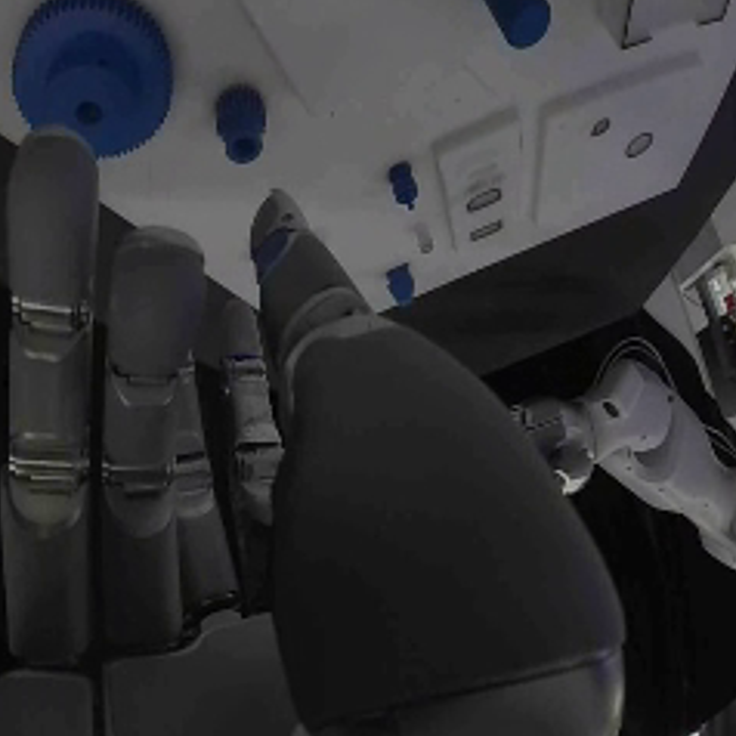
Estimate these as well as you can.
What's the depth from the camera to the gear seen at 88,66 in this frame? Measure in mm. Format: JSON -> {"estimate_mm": 101}
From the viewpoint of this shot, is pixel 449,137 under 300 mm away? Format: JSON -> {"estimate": true}
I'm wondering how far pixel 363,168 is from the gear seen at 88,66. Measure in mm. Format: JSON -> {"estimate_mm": 149}
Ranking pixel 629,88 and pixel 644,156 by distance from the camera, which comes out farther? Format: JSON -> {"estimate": "pixel 644,156"}
